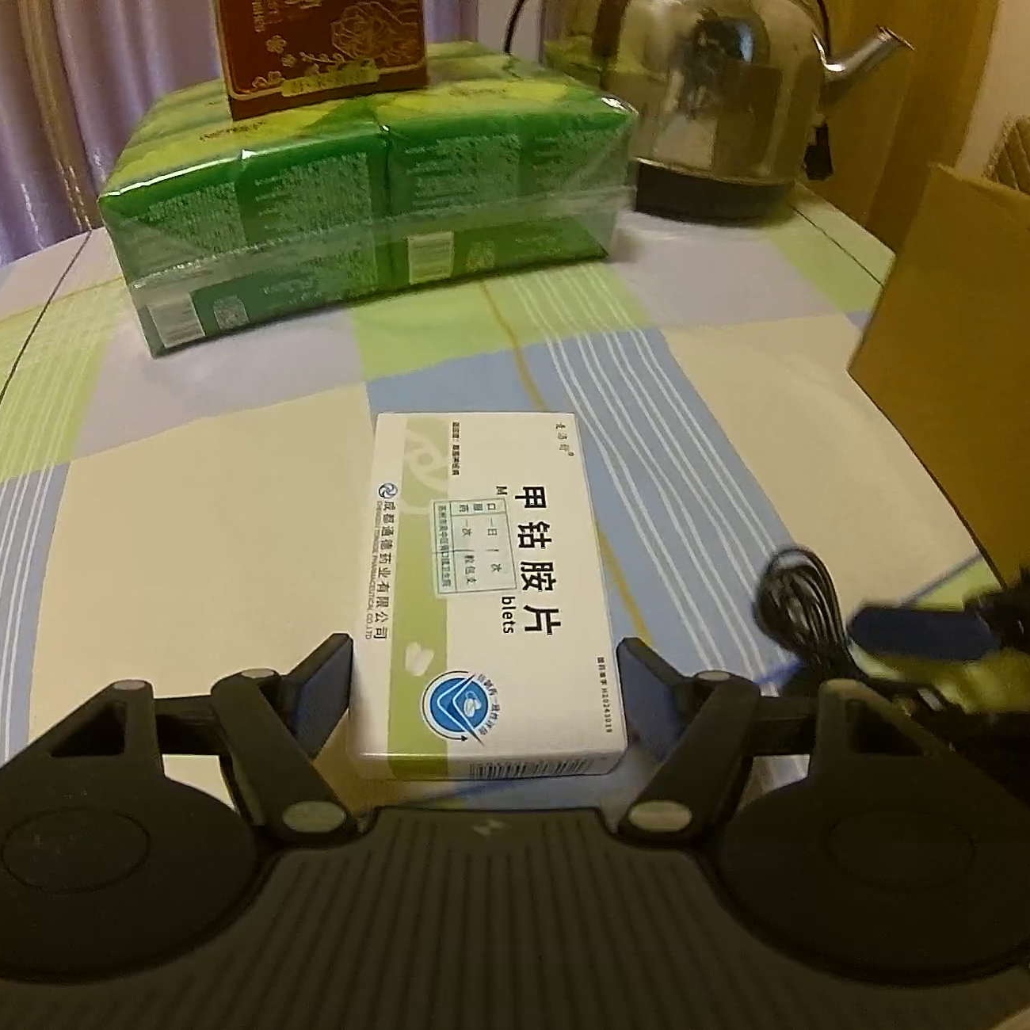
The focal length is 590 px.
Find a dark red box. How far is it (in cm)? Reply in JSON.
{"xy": [325, 47], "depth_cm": 22.2}
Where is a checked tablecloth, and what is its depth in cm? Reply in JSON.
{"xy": [198, 507], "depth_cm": 21.2}
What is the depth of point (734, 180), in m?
0.341
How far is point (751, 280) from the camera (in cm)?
32.4
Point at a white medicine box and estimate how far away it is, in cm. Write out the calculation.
Position in the image: (490, 586)
Edges: (361, 595), (605, 595)
Apparent size = 605 - 361 = 244 px
Physical size ≈ 6.6 cm
Depth = focal length · physical size / apparent size = 590 · 6.6 / 244 = 16.0 cm
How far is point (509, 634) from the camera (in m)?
0.151
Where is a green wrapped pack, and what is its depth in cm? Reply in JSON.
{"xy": [372, 198], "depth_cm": 24.5}
